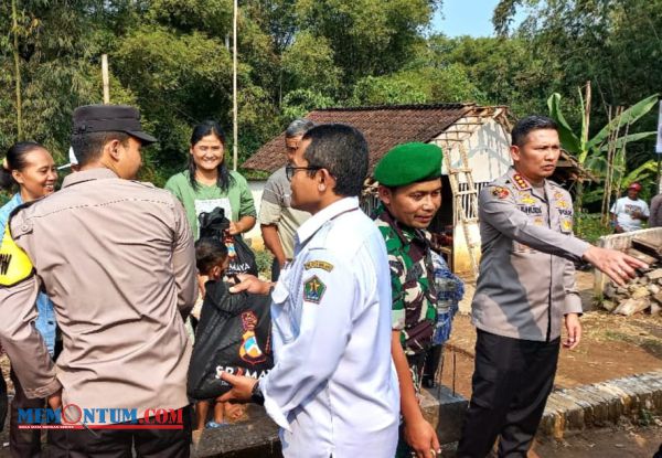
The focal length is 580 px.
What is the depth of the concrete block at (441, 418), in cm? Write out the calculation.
Opposite edges: (443, 385), (443, 443)
Physical size ≈ 33.9 cm
Size in the image = 443 - 385 = 58 px
Depth = focal length * physical size / size in the image = 580 * 33.9 / 58 = 339.0 cm
